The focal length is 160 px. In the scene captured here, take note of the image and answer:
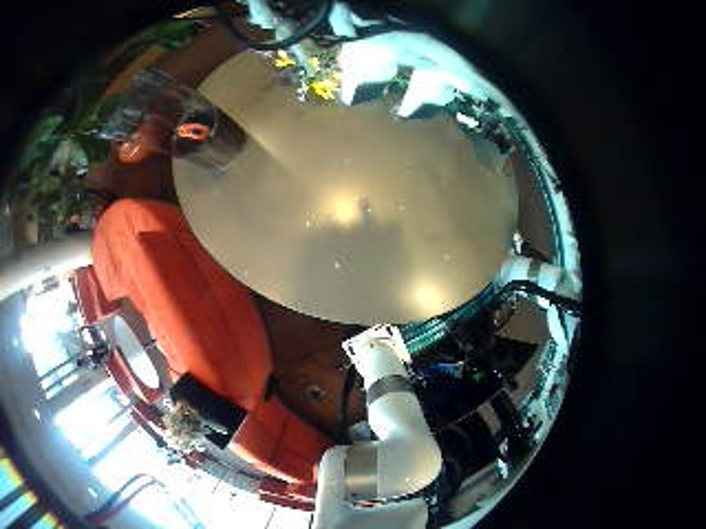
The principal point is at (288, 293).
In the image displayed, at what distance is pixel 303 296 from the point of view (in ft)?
1.025

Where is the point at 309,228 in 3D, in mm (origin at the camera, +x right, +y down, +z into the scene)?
(40, -114, 275)

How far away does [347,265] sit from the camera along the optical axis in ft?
0.900

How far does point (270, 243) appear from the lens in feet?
0.990

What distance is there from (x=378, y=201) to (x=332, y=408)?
1.663 metres

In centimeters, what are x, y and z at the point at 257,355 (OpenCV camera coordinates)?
(-18.3, 38.6, 97.1)

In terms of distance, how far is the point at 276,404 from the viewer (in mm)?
1312

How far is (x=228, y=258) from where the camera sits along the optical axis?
0.335 meters

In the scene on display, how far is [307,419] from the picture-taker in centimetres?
142.9

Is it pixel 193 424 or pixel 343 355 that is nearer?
pixel 193 424

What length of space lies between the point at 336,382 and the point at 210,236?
1352mm

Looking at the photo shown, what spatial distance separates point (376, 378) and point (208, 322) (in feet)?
2.306

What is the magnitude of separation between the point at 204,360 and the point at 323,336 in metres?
0.783

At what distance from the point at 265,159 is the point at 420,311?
16.10 inches

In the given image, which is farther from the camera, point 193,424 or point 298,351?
point 298,351

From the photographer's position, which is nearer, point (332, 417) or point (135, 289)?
point (135, 289)

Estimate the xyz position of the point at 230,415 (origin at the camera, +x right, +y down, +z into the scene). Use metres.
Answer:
(-0.249, 0.542, 0.604)

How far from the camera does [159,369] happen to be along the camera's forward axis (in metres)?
1.384

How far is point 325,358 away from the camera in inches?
46.17

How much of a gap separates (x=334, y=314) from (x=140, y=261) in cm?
84.6

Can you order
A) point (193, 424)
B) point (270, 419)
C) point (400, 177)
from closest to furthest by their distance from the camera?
1. point (400, 177)
2. point (193, 424)
3. point (270, 419)

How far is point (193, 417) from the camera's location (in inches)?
25.41

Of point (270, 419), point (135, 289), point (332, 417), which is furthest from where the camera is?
point (332, 417)
